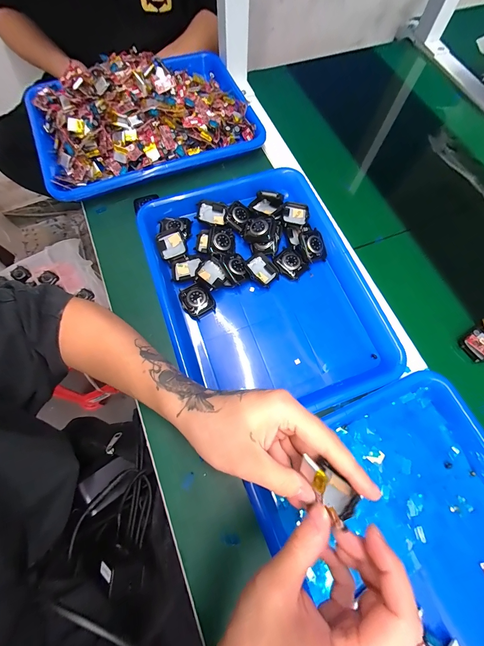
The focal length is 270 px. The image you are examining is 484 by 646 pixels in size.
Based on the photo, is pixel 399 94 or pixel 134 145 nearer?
pixel 134 145

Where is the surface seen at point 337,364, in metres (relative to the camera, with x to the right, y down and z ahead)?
(0.119, 0.051, 0.334)

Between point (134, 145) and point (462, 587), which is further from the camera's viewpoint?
point (134, 145)

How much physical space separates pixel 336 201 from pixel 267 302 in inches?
26.88

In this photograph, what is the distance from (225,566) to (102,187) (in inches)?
18.86

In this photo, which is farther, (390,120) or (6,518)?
(390,120)

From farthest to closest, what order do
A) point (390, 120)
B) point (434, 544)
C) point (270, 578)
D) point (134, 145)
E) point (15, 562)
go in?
point (390, 120)
point (134, 145)
point (434, 544)
point (15, 562)
point (270, 578)

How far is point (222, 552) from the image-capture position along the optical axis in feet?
0.894

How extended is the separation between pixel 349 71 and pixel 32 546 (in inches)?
37.05

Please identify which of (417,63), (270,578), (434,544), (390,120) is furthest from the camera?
(390,120)

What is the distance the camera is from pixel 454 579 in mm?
264

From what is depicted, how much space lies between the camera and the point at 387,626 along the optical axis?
14.7 centimetres

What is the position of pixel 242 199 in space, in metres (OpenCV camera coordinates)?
(0.002, -0.186, 0.410)

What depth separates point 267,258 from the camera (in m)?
0.372

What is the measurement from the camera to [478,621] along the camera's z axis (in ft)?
0.827

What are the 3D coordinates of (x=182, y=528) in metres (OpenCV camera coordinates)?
(-0.060, 0.211, 0.281)

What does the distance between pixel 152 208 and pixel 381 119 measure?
2.228ft

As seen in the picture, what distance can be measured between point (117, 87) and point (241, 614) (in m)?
0.615

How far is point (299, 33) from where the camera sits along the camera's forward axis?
101.9 centimetres

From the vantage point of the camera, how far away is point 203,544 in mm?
277

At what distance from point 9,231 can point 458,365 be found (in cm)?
163.7

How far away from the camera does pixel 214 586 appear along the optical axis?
10.20 inches

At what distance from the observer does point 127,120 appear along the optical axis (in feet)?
1.285
